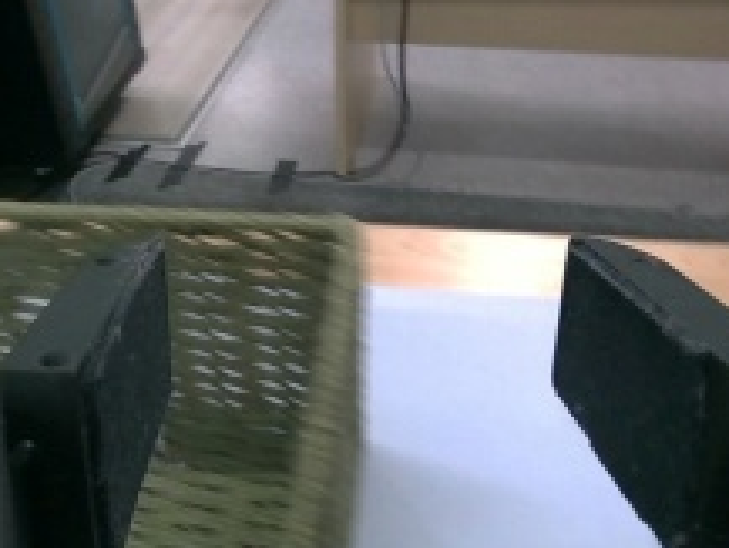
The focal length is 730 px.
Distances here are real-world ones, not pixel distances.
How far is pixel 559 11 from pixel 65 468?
1.489 metres

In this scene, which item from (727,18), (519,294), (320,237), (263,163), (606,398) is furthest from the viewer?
(263,163)

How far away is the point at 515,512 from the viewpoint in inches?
11.61

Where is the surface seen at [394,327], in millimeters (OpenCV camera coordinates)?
(14, 27, 371)

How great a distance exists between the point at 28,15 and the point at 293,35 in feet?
3.668

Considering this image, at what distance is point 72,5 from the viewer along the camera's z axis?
158.7 cm

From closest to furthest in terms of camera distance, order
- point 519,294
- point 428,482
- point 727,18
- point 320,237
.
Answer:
point 320,237, point 428,482, point 519,294, point 727,18

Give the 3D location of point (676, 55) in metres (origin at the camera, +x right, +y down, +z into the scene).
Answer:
(0.599, -0.423, 1.443)

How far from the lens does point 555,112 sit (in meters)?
1.925

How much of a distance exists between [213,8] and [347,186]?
1247 mm

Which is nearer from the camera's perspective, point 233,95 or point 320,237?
point 320,237

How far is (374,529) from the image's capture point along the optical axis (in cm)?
28.7

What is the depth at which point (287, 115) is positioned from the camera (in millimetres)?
1936

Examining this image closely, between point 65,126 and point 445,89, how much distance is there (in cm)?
101.5

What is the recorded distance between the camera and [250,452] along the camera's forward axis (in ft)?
0.996

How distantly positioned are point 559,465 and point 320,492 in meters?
0.170

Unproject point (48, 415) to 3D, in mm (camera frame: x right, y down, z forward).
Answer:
(-30, 13, 68)

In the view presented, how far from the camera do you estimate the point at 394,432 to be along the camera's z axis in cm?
32.2

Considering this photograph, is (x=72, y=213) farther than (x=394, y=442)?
No

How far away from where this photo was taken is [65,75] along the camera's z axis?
1560 mm

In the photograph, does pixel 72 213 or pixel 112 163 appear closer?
pixel 72 213

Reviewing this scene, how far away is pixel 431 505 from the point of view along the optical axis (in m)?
0.296

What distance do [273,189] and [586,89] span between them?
932 mm
